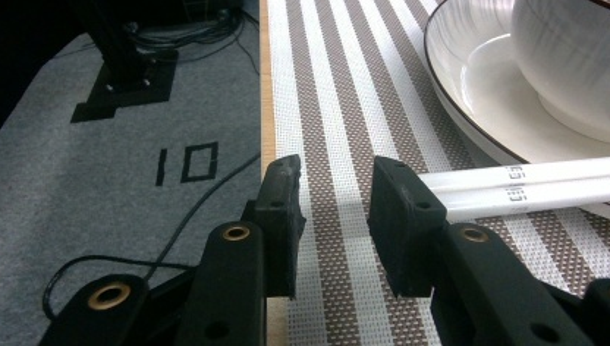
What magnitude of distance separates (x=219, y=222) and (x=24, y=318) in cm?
49.1

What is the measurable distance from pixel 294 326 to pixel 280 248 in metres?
0.05

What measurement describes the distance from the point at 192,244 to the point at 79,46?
3.854 ft

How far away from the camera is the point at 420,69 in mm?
193

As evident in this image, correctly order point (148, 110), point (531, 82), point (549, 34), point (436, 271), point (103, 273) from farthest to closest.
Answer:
1. point (148, 110)
2. point (103, 273)
3. point (531, 82)
4. point (549, 34)
5. point (436, 271)

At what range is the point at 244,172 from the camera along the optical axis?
3.150 ft

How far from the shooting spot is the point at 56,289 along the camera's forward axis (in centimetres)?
78.1

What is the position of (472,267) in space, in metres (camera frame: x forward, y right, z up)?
(0.059, 0.031, -0.018)

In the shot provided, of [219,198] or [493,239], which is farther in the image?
[219,198]

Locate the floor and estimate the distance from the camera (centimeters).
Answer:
(106, 144), 105.8 centimeters

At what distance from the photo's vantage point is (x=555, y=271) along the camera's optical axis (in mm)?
118

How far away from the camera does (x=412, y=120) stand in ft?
0.55

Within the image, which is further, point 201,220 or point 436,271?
point 201,220

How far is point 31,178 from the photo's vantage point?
0.99 m

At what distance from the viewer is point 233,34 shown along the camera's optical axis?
4.587 feet

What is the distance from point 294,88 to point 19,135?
1357mm

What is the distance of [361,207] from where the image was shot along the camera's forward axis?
0.459 ft

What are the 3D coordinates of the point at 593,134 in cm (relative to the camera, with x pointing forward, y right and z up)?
(13.8, 12.6, 1.7)
